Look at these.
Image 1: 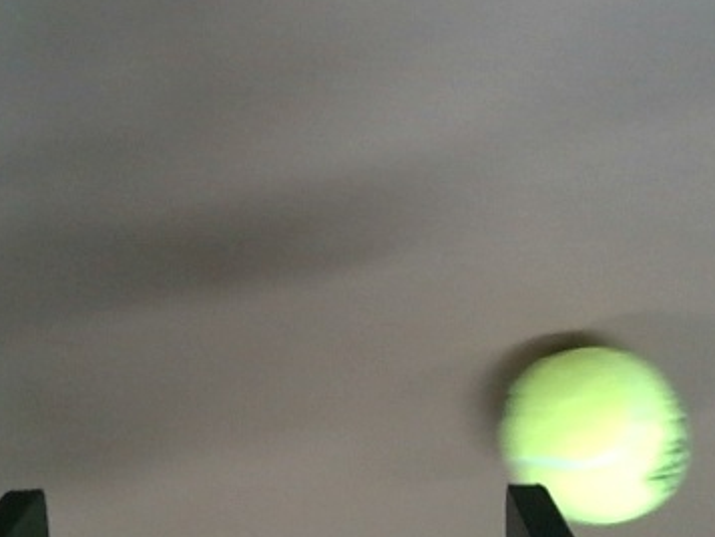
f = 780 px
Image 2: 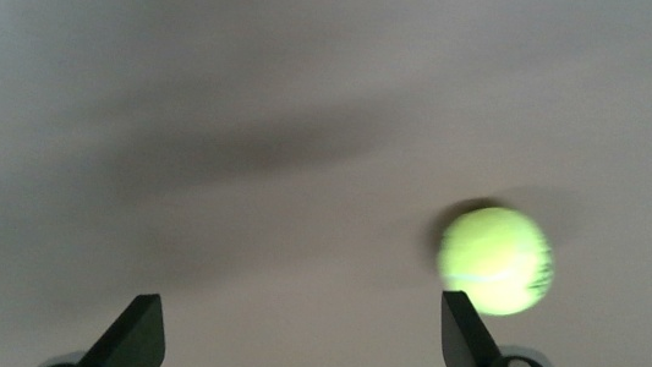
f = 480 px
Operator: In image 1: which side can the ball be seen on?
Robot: right
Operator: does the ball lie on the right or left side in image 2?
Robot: right
